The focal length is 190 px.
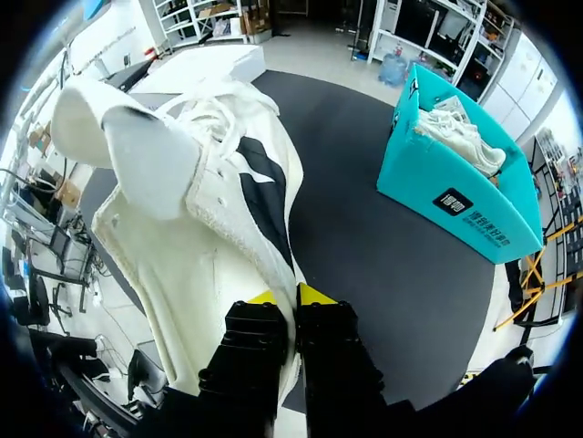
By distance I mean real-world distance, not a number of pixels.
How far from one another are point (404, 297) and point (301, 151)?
1.060 ft

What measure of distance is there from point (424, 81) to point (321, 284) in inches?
19.15

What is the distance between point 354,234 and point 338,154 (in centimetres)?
15.7

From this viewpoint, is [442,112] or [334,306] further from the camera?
[442,112]

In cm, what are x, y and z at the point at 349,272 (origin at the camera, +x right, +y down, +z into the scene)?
(8.6, 8.7, 27.7)

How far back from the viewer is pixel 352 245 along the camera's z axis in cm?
29.1

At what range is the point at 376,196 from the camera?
1.050 ft

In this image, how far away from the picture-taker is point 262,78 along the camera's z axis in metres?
0.46

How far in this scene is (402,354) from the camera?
0.728ft

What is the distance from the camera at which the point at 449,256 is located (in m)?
0.28

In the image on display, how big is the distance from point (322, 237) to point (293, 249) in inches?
1.87

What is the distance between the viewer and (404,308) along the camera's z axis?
0.25 meters

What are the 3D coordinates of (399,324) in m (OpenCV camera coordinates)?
(0.174, 0.178, 0.243)

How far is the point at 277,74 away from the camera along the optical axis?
1.540 feet

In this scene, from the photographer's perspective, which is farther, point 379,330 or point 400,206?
point 400,206

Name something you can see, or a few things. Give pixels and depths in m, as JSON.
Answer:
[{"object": "teal shoebox", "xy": [456, 204], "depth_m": 0.224}]

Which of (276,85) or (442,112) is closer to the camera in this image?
(442,112)

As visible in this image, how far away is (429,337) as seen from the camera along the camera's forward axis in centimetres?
22.7
